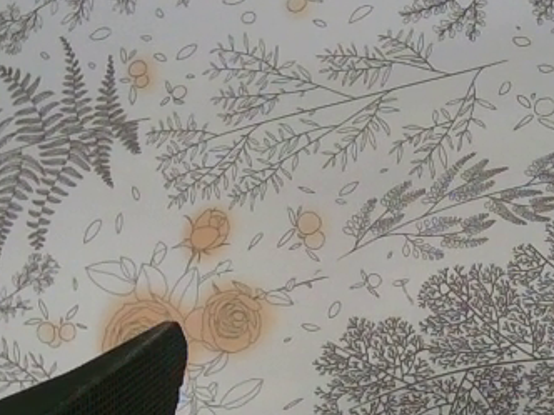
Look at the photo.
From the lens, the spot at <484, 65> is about 0.26 m away.
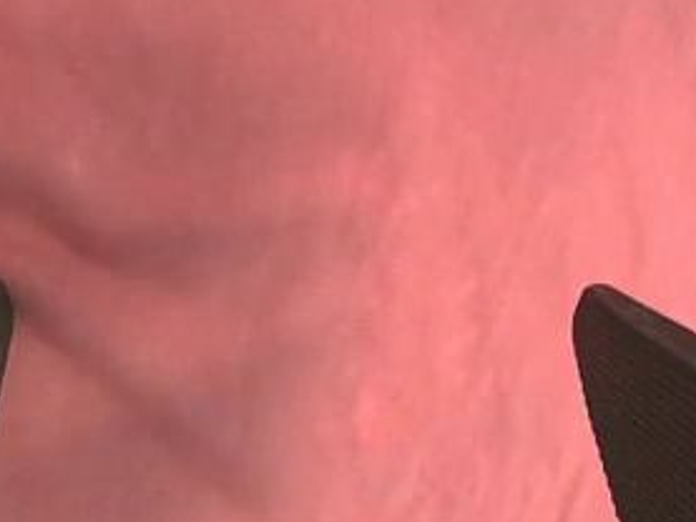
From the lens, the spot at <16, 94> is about 0.14 m away.
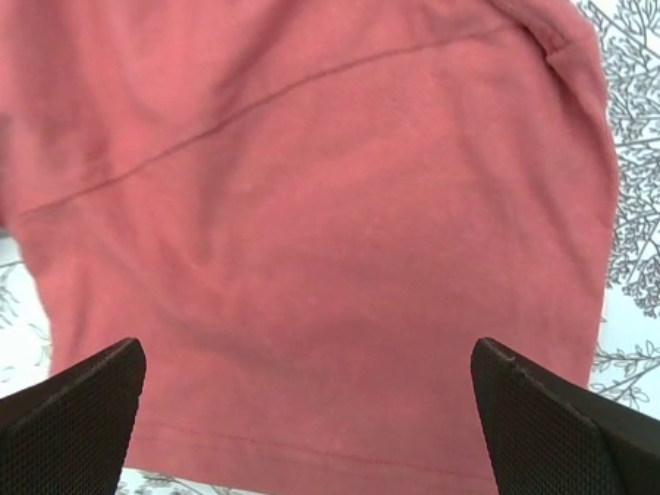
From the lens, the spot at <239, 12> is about 0.20 m away.
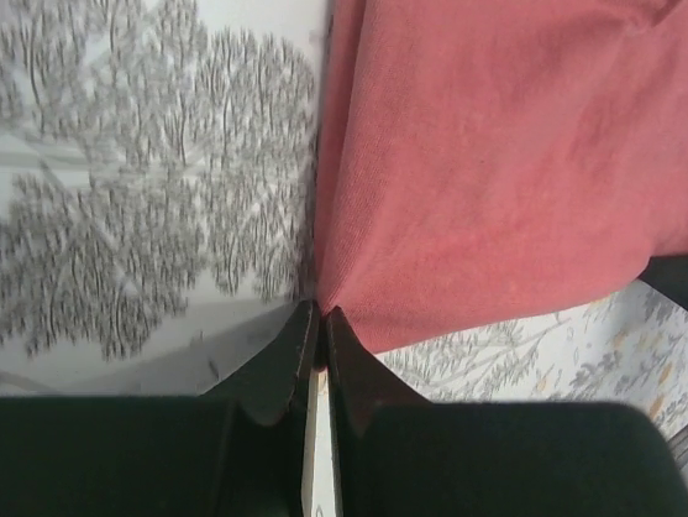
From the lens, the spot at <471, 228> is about 0.18 m away.
